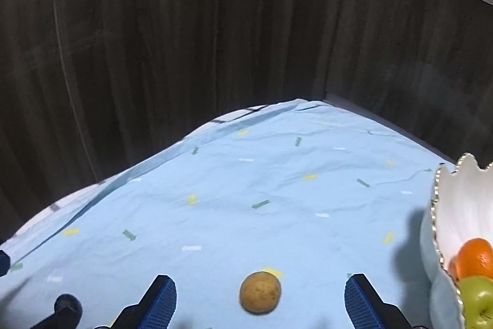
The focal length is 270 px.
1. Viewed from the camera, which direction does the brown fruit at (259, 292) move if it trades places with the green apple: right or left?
right
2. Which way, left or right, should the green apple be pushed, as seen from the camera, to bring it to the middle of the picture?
left
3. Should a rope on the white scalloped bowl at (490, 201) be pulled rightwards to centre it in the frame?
no
